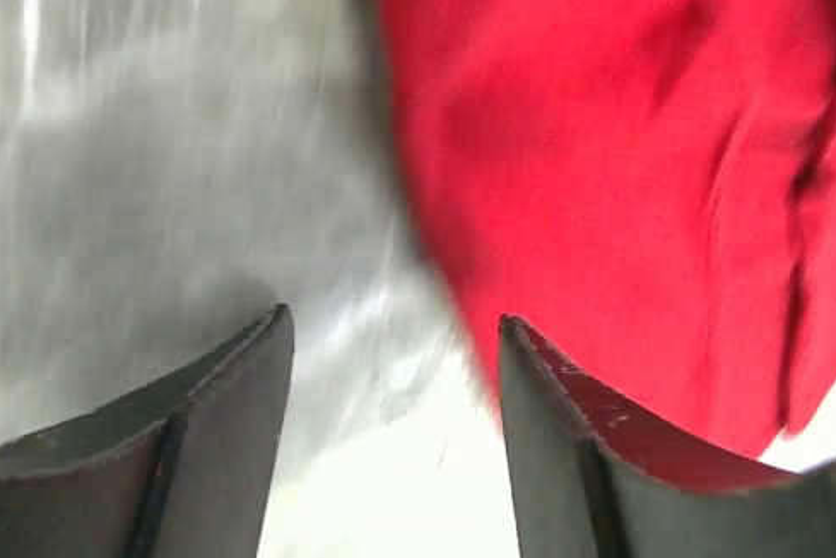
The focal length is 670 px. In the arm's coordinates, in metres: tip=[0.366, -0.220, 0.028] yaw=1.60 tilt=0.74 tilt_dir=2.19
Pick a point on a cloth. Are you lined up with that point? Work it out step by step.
Cloth: at (665, 41)
Spot straight below the gripper: (349, 292)
Error right in the picture ≈ 0.099 m
Error up in the picture ≈ 0.049 m
Picture right, in the arm's axes = (cos(yaw), sin(yaw)) = (cos(1.60), sin(1.60)) = (-0.029, 1.000)
Picture up, in the arm's axes = (-sin(yaw), cos(yaw)) = (-1.000, -0.029)
Move = error right × picture right + error up × picture up = 0.099 × (-0.029, 1.000) + 0.049 × (-1.000, -0.029) = (-0.052, 0.098) m
Target = tip + move = (0.366, -0.220) + (-0.052, 0.098) = (0.314, -0.122) m
Distance to move = √((-0.052)² + 0.098²) = 0.111 m
Lined up (within 0.02 m)? 0.111 ≥ 0.02, so no
